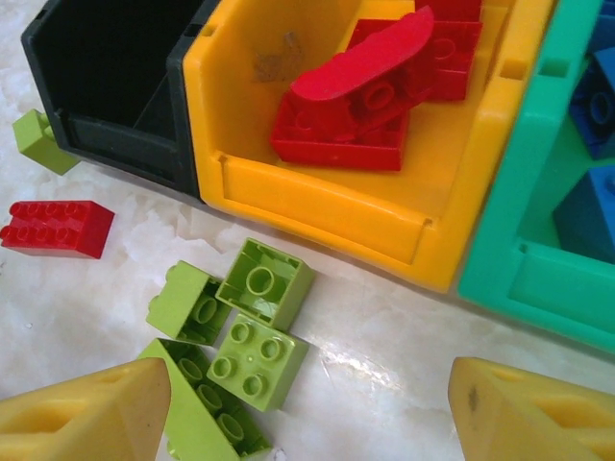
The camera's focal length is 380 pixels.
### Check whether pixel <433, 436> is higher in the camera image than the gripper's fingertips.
no

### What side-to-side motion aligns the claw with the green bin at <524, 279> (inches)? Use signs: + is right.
+2.7

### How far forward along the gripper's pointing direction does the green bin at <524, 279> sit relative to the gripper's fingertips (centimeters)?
3.4

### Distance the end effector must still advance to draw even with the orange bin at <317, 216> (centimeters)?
7.5

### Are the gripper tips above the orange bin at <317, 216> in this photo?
no

